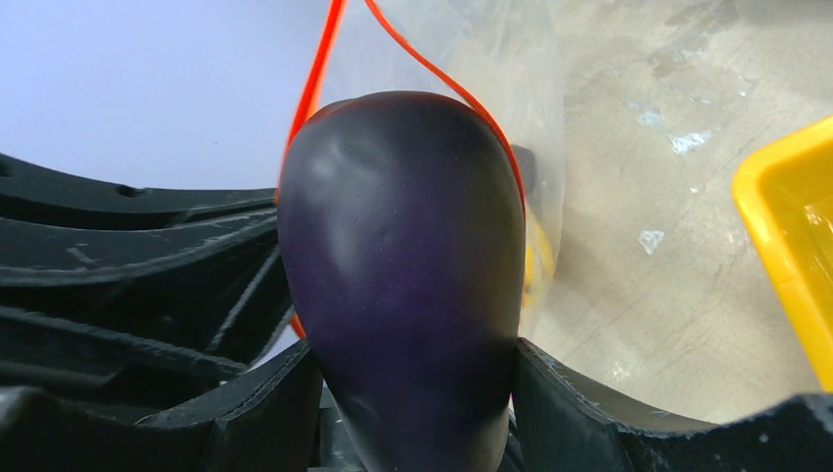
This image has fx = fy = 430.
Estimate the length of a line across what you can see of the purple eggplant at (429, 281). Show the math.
Real size ≈ 6.3 cm
Endpoints: (288, 281), (522, 281)
Apparent size = 522 − 288 = 234 px
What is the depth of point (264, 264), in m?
0.157
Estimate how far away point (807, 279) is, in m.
0.183
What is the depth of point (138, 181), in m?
0.453
